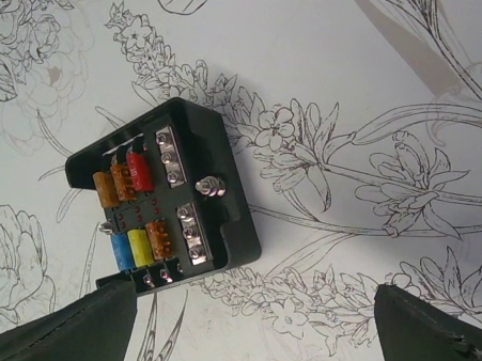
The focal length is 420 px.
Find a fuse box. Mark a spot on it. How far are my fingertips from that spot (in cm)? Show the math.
Where the fingertips would meet: pixel (244, 292), depth ≈ 14.9 cm
Fuse box: pixel (161, 174), depth ≈ 21.4 cm
Forward = object depth - fingertip depth = 21.4 - 14.9 = 6.5 cm
Right of the fingertips ≈ -4.5 cm
Down from the fingertips ≈ -5.2 cm
Total distance = √(forward² + right² + down²) = √(6.5² + (-4.5)² + (-5.2)²) = 9.5 cm
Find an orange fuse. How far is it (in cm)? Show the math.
Position in the image: (104, 183)
Edge pixels: (101, 172), (111, 208)
Size in pixels = √((111 - 101)² + (208 - 172)²) = 37 px
Real size ≈ 2.0 cm
Distance = focal length × real size / size in pixels = 420 × 2.0 / 37 = 22.7 cm
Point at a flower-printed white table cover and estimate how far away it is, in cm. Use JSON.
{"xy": [410, 122], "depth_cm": 18.3}
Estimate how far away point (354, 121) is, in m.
0.193
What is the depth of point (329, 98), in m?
0.198
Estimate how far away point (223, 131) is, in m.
0.220
